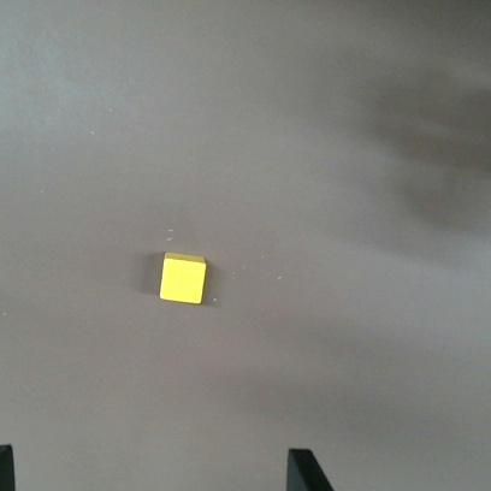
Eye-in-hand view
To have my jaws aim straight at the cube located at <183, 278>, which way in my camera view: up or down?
up

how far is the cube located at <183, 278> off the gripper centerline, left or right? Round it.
right: 1 centimeter

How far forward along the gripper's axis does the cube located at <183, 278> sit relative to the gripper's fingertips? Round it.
39 centimeters

